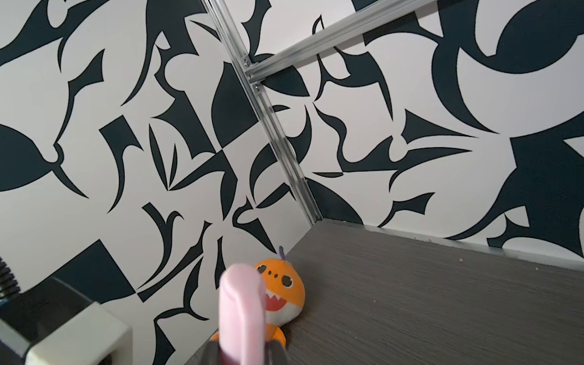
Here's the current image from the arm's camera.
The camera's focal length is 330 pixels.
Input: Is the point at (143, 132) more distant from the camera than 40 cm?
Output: yes
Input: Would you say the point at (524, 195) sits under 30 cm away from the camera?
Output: no
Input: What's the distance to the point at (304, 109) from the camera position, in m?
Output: 0.764 m
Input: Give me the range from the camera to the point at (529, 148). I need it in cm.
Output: 51.3 cm
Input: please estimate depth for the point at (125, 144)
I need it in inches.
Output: 25.1 in
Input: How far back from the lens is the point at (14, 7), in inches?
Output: 20.0 in
